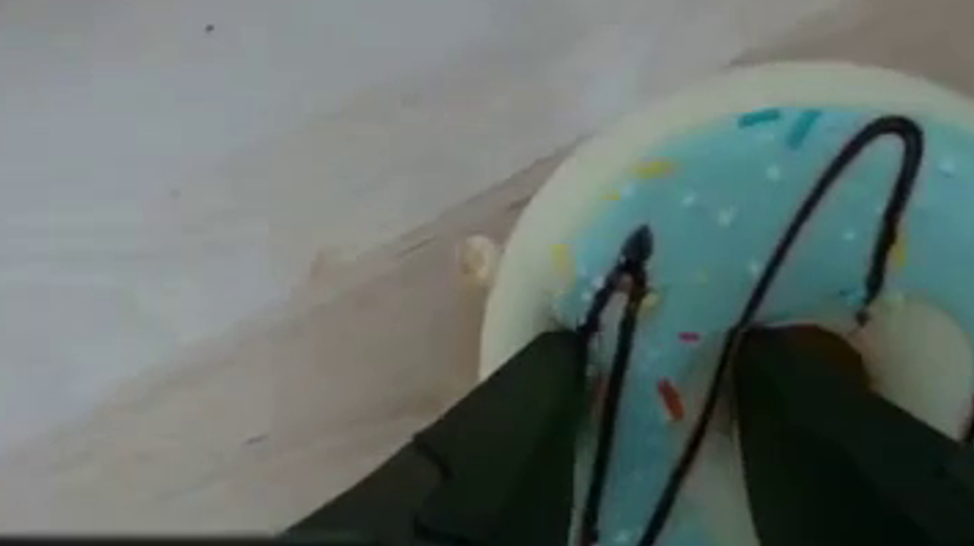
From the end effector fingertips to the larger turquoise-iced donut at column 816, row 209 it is 3 centimeters.
